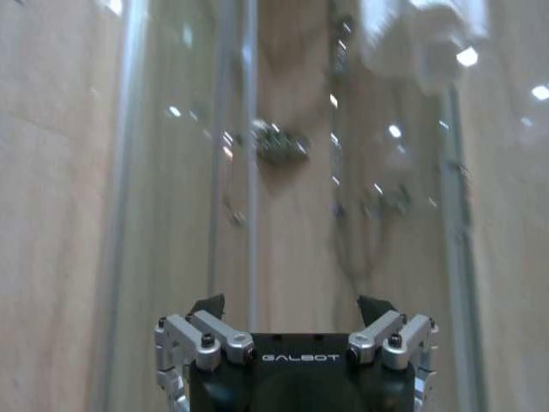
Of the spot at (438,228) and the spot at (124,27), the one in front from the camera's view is the spot at (124,27).
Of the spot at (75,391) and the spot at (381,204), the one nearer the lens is the spot at (75,391).
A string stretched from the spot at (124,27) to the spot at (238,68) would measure 48 cm.
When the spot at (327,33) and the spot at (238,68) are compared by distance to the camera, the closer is the spot at (238,68).
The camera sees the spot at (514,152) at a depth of 100 cm.
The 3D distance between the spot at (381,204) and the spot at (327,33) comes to 76 cm.
